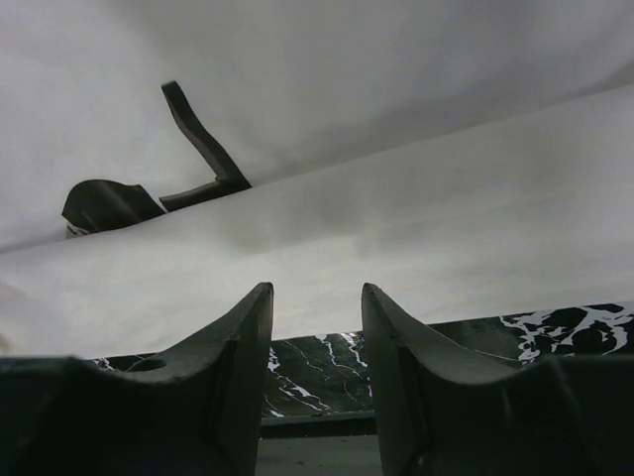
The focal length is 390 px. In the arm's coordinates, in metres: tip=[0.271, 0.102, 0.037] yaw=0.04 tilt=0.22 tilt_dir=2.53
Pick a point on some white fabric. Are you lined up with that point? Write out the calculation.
White fabric: at (502, 217)
Spot straight below the gripper: (327, 246)
Error right in the image ~ 0.066 m
Error up in the image ~ 0.023 m
Image right, in the arm's axes = (cos(yaw), sin(yaw)) = (cos(0.04), sin(0.04)) = (0.999, 0.040)
Image up, in the arm's axes = (-sin(yaw), cos(yaw)) = (-0.040, 0.999)
Move = error right * image right + error up * image up = 0.066 * (0.999, 0.040) + 0.023 * (-0.040, 0.999) = (0.065, 0.026) m
New position = tip + move = (0.271, 0.102) + (0.065, 0.026) = (0.336, 0.128) m
Distance to move = sqrt(0.065**2 + 0.026**2) = 0.070 m
Lined up (within 0.02 m)? 0.070 >= 0.02, so no
